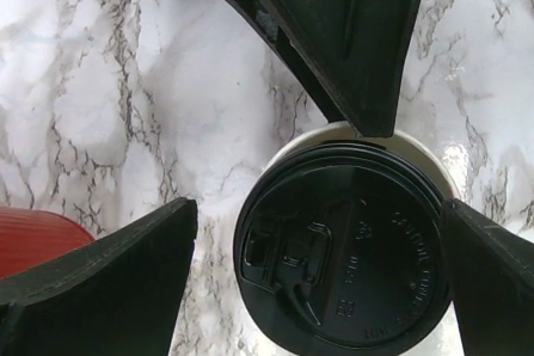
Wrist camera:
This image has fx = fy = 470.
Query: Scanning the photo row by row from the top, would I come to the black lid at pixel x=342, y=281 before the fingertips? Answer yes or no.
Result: No
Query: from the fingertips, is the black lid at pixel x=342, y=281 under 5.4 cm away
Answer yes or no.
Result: Yes
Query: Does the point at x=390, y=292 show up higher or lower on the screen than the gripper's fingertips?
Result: Lower
